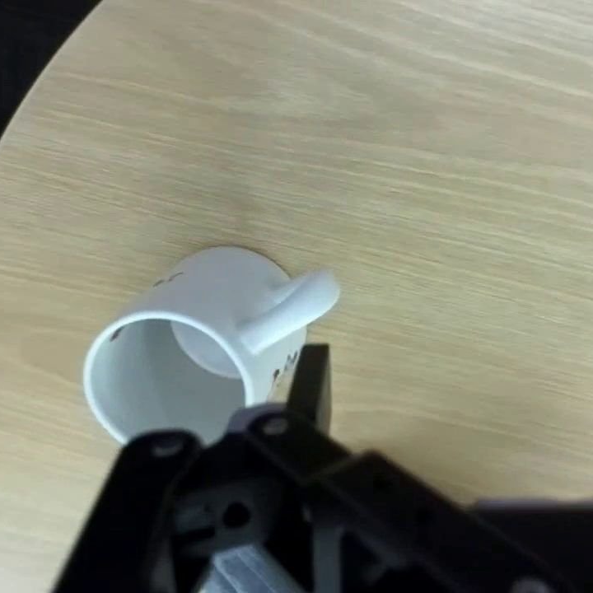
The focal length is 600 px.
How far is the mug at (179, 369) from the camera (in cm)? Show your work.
Real size ≈ 13.4 cm
Edge pixels: (107, 431), (288, 276)
Size in pixels = √((288 - 107)² + (431 - 276)²) = 238 px
Distance = focal length × real size / size in pixels = 600 × 13.4 / 238 = 33.8 cm
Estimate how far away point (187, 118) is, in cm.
36.3
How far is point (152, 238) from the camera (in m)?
0.391
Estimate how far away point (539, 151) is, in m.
0.348
